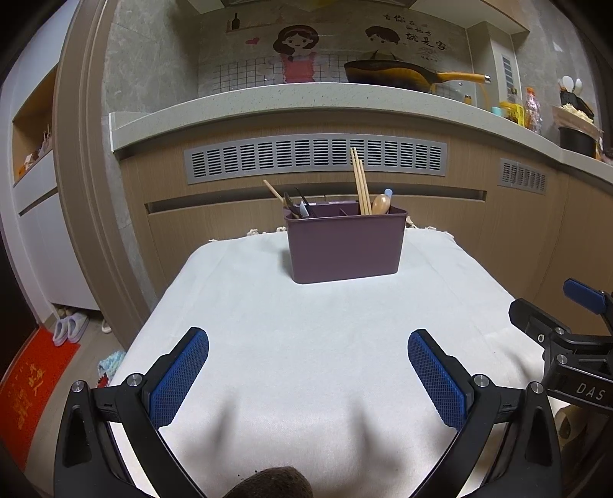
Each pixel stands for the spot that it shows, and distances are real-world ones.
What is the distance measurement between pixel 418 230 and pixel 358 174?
0.706ft

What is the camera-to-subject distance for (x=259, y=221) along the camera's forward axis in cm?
50.5

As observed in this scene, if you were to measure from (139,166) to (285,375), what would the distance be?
54.5 cm

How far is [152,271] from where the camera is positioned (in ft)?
1.822

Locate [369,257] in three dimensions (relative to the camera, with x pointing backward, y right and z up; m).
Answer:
(-0.351, 0.094, 0.002)

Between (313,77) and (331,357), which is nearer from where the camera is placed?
(331,357)

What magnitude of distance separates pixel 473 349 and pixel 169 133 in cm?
65.5

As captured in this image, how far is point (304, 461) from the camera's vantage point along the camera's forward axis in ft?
0.442

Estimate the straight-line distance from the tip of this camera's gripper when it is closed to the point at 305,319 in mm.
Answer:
165

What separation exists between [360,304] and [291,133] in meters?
0.342

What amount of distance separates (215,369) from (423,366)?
0.211 m

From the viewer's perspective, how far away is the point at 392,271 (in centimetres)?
37.0

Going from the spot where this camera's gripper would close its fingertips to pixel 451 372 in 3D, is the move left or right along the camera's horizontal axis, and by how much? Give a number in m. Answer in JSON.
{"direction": "right", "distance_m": 0.054}

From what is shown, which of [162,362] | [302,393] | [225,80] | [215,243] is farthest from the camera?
[225,80]

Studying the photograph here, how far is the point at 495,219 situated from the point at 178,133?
2.706 feet

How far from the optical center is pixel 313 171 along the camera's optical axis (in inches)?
17.92

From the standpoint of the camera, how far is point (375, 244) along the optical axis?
0.342 meters

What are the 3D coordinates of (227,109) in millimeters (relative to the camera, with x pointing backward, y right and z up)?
(-365, -152, 285)

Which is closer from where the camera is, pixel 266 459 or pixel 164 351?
pixel 266 459

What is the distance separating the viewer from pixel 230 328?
0.276 m

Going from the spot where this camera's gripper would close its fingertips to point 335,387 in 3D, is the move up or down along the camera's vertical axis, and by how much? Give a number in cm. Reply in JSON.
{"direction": "down", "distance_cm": 8.7}

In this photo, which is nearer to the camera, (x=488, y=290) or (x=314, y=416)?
(x=314, y=416)

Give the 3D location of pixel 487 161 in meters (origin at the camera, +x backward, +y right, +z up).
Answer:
(-0.429, 0.455, 0.246)

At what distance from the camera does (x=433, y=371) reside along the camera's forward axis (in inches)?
3.08

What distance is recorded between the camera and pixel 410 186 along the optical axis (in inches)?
18.87

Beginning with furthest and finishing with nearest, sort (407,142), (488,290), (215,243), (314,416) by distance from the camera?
(215,243)
(407,142)
(488,290)
(314,416)

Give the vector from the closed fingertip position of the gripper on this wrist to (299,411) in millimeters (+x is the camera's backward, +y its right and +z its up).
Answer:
(-48, -7, -100)
